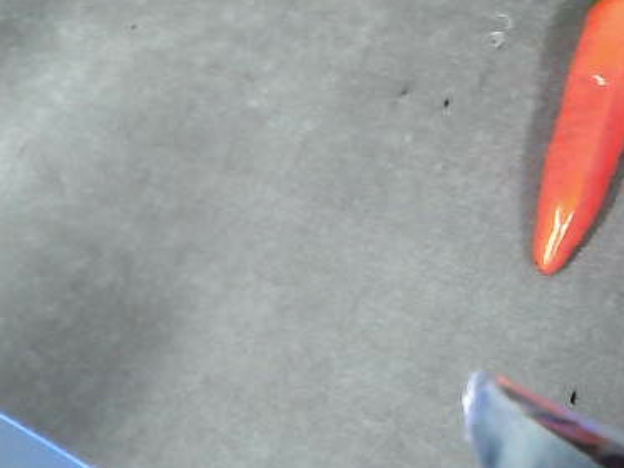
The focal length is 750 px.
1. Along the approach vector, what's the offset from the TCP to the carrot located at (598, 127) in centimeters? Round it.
22
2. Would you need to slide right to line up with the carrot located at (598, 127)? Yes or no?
yes
